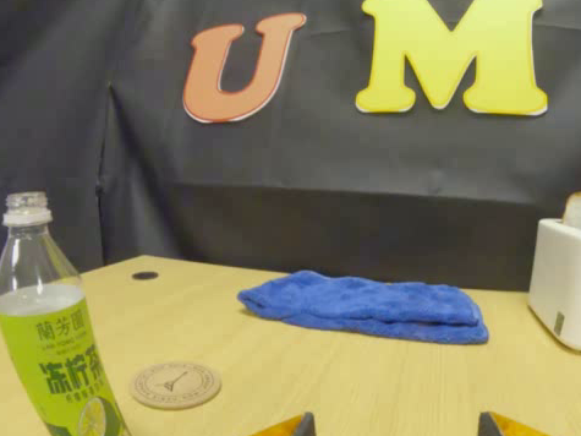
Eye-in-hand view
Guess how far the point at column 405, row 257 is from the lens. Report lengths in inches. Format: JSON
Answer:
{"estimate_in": 26.6}
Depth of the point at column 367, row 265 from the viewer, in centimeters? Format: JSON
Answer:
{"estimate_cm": 71.1}
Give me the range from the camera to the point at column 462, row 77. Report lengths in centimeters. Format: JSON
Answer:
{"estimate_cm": 60.0}
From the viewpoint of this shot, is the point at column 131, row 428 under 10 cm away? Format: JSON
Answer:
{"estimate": false}
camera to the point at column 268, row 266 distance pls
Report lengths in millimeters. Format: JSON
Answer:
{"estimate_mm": 813}
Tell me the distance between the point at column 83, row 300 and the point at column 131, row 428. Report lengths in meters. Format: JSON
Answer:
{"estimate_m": 0.156}
